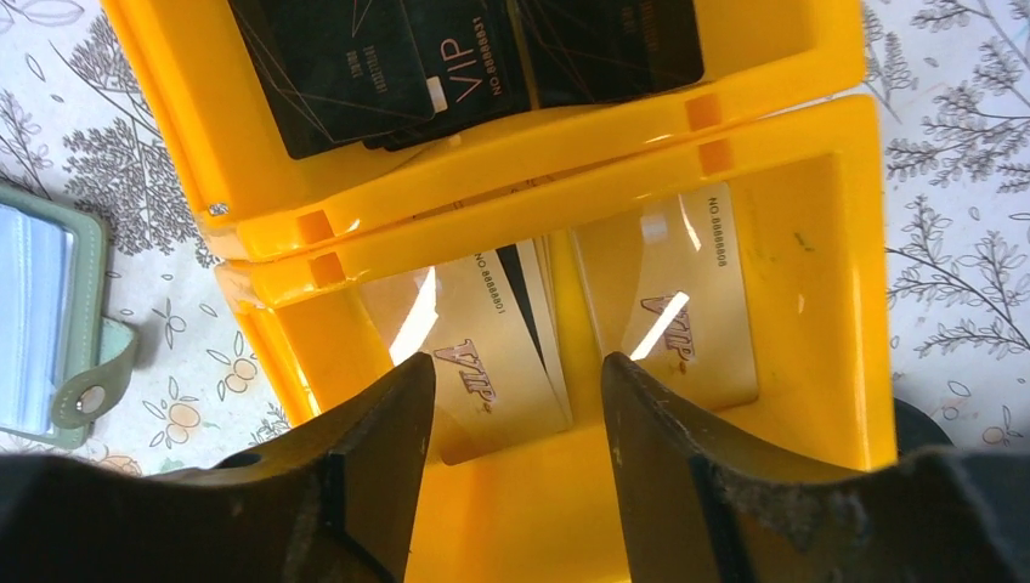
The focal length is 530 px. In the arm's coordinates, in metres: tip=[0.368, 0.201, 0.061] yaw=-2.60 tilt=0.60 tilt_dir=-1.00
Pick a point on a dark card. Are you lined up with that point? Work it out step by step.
Dark card: at (330, 47)
Spot straight below the gripper: (521, 309)
Error right in the image ≈ -0.062 m
Error up in the image ≈ 0.091 m
Image right, in the arm's axes = (cos(yaw), sin(yaw)) = (cos(-2.60), sin(-2.60)) = (-0.857, -0.516)
Image up, in the arm's axes = (-sin(yaw), cos(yaw)) = (0.516, -0.857)
Move = error right * image right + error up * image up = -0.062 * (-0.857, -0.516) + 0.091 * (0.516, -0.857) = (0.100, -0.046) m
Target = tip + move = (0.368, 0.201) + (0.100, -0.046) = (0.468, 0.155) m
Length of the move = sqrt(0.100^2 + (-0.046)^2) = 0.110 m
Lined up (within 0.02 m)? 0.110 >= 0.02, so no
